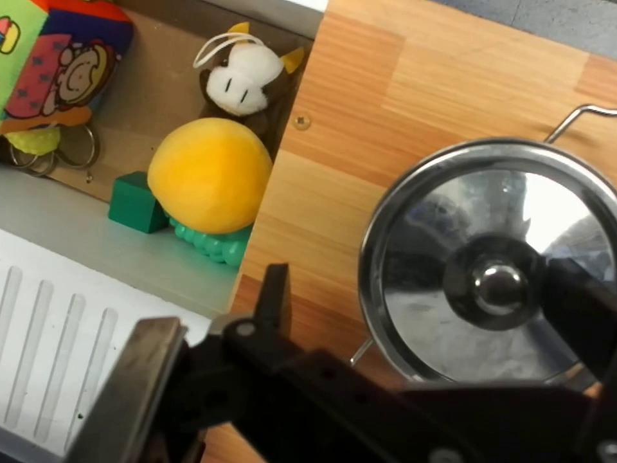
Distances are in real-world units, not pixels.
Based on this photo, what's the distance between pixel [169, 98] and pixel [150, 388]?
27.2 cm.
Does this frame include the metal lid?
Yep.
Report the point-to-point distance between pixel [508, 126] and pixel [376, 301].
9.5 cm.
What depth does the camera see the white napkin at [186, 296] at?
Not in frame.
